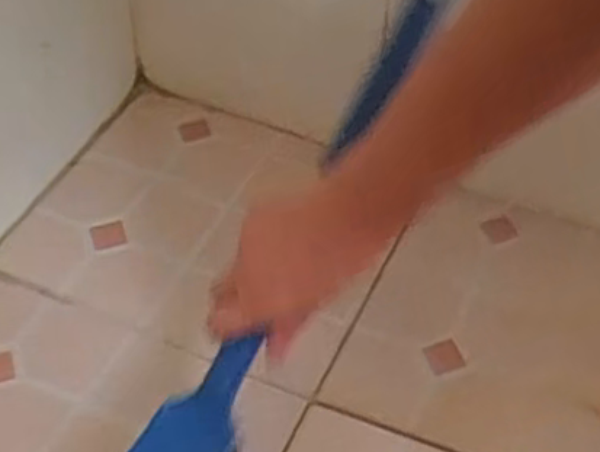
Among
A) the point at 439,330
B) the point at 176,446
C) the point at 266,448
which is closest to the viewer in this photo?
the point at 176,446

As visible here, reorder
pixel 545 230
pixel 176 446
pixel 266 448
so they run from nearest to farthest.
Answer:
1. pixel 176 446
2. pixel 266 448
3. pixel 545 230

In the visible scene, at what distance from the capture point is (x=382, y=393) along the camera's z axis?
0.693m

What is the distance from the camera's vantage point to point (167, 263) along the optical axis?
2.563 feet

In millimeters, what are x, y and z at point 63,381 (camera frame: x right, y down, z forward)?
(-172, 113, 686)

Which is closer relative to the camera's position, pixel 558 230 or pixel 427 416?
pixel 427 416

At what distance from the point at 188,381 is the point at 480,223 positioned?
28.3 centimetres

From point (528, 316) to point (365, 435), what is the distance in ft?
0.573

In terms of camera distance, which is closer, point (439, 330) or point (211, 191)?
point (439, 330)

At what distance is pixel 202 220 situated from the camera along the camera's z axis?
0.811 metres

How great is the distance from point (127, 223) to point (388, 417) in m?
0.283

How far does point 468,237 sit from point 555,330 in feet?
0.366

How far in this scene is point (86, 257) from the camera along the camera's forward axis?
2.554 ft

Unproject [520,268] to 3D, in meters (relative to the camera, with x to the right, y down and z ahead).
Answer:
(0.186, 0.035, 0.782)

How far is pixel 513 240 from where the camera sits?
0.799m

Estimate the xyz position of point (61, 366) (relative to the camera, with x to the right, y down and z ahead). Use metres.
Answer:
(-0.176, 0.104, 0.696)

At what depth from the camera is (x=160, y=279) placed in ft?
2.529

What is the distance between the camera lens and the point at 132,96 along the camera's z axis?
901mm

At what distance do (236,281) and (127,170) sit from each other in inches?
13.26

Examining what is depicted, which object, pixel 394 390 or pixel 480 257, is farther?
pixel 480 257

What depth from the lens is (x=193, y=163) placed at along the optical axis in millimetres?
848

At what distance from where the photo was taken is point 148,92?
89.5cm

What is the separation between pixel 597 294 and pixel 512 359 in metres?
0.105
